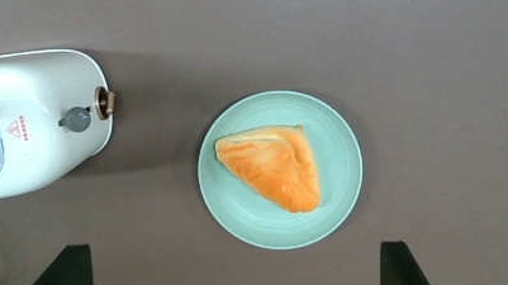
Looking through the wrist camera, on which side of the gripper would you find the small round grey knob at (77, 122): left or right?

left

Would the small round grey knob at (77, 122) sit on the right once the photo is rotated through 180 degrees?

yes

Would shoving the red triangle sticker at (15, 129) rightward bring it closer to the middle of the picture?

yes

